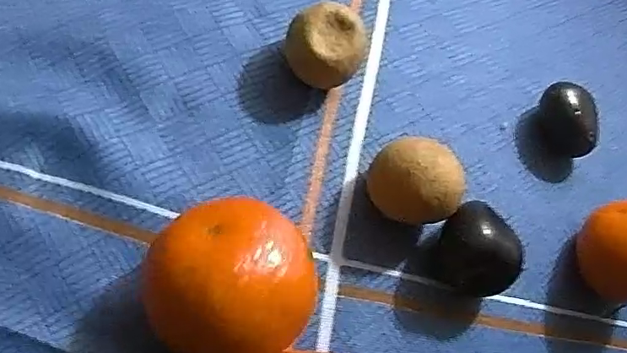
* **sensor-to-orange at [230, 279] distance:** 10cm
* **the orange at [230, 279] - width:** 4cm
